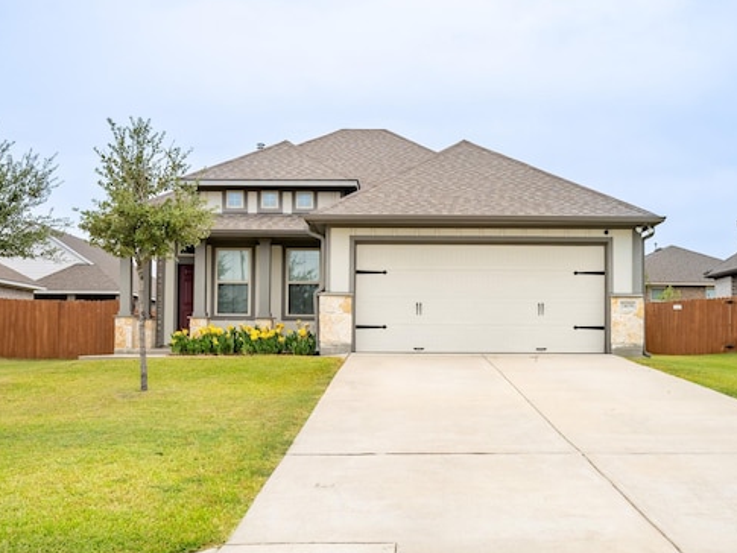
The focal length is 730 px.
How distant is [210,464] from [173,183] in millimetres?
6270

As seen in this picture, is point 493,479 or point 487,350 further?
point 487,350

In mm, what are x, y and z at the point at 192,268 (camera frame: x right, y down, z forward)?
(-4767, -233, 20068)

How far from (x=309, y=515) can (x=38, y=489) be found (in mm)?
2188

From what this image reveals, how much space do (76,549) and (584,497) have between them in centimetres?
354

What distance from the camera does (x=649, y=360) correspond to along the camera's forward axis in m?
14.3

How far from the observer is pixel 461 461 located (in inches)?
264

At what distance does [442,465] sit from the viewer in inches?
257

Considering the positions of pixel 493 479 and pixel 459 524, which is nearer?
pixel 459 524

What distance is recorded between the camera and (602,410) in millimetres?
9107

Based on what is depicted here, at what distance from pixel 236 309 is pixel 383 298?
4919 millimetres

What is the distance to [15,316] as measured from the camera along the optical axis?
22.4 m

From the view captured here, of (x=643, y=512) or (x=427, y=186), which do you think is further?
(x=427, y=186)

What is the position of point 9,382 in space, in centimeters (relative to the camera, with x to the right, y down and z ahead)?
(-623, 183, 1310)

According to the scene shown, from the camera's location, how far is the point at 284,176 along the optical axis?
773 inches

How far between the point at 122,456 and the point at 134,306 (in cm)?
1282

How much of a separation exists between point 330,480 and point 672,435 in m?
3.94

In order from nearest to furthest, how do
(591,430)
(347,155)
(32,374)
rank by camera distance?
(591,430) → (32,374) → (347,155)

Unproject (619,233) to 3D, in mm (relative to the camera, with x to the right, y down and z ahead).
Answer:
(5348, -923, 15298)

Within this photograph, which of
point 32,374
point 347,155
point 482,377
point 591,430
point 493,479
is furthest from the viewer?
point 347,155

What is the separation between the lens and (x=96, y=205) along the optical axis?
11505mm

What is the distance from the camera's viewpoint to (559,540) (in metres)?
4.63

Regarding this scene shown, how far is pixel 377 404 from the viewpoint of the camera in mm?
9604
